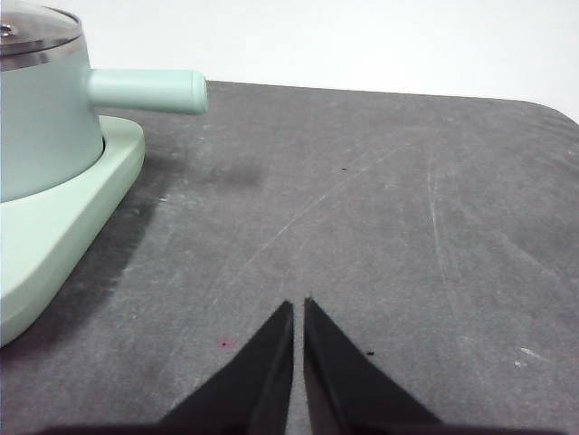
[request] how far apart the point at x=172, y=333 and the point at x=86, y=76
(Unit: centimeters) Leave out the unit.
[reply] 18.2
[request] how far apart the point at x=56, y=48 and the point at x=451, y=254
(Unit: centimeters) Leave out the unit.
[reply] 31.9
[request] how far apart the point at x=282, y=147 and the point at x=325, y=347
(Unit: centimeters) Leave out the unit.
[reply] 41.4
[request] How far does the point at x=86, y=76 lie from the point of view of this shot? (Unit: centimeters) Leave out the unit.
[reply] 27.9
[request] How far does the point at x=282, y=147 lie from the point of view of this shot? (Unit: centimeters) Leave out the unit.
[reply] 48.9
